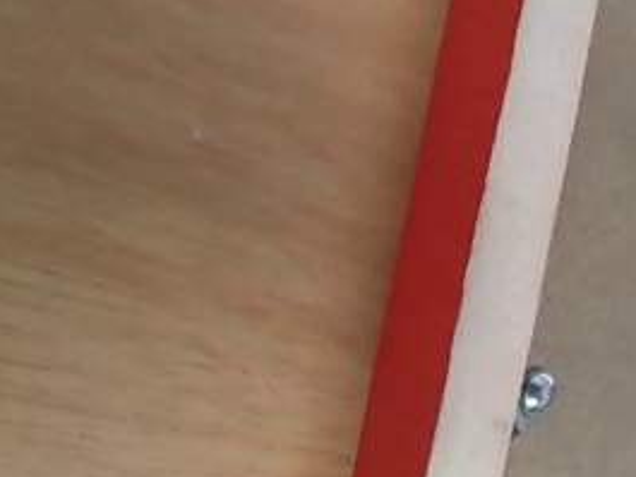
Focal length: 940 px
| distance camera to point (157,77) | 13.9 centimeters |
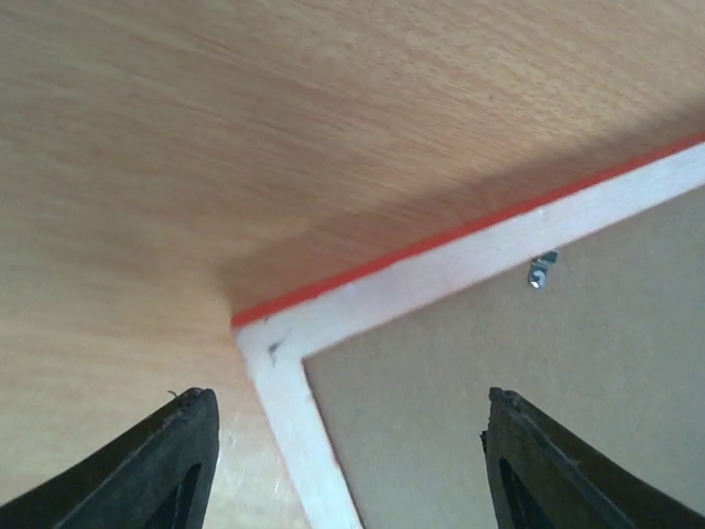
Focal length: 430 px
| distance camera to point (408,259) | 14.1 centimeters |
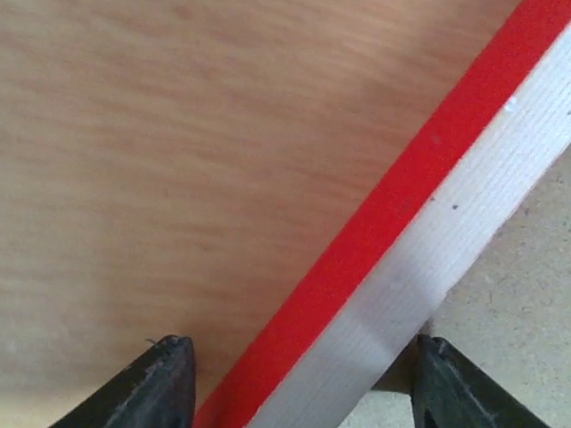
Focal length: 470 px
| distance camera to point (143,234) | 9.2 centimeters |
